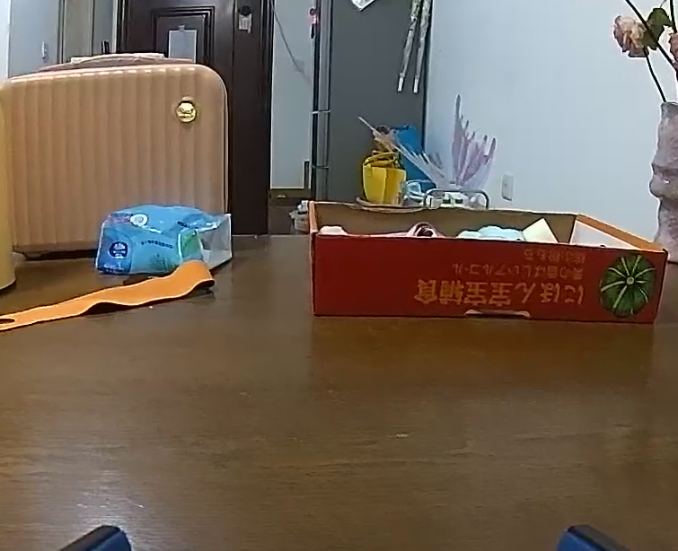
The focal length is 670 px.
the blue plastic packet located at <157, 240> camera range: 0.700 metres
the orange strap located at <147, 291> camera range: 0.626 metres
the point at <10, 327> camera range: 0.522 metres
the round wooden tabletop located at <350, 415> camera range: 0.381 metres
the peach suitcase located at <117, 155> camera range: 0.783 metres
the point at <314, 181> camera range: 3.560 metres
